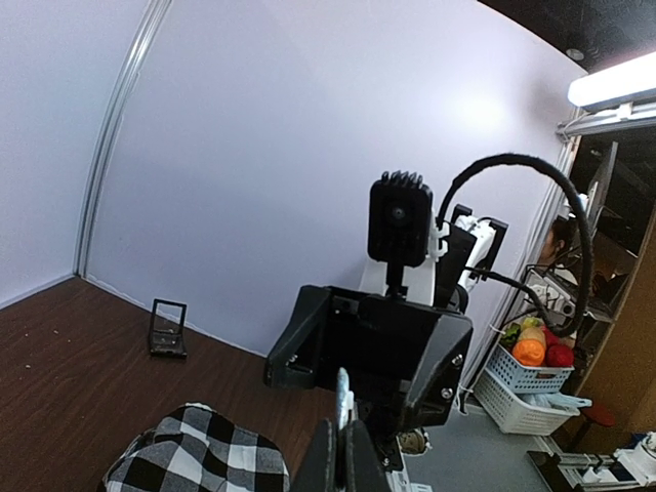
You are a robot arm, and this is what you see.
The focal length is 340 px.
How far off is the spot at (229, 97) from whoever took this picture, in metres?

The depth is 0.664 m.

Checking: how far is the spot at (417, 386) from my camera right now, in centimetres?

13.9 cm or so.

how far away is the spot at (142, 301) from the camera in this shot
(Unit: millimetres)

Roughly 751 mm from the viewpoint.

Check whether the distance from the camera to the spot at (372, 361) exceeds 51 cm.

no

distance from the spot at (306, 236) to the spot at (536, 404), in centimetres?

My estimate is 68.4 cm.

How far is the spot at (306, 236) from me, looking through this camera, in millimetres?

Its depth is about 725 mm.

